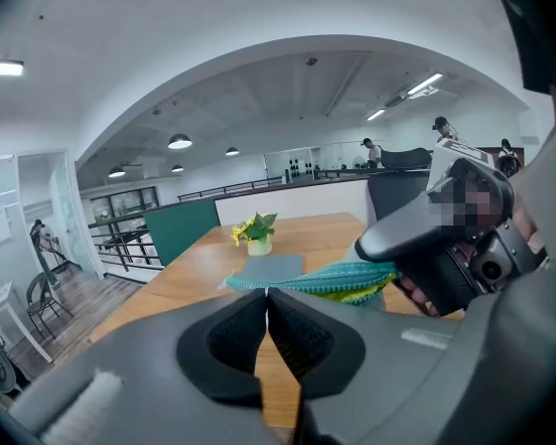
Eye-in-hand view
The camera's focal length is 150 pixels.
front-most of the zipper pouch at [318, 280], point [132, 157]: the zipper pouch at [318, 280]
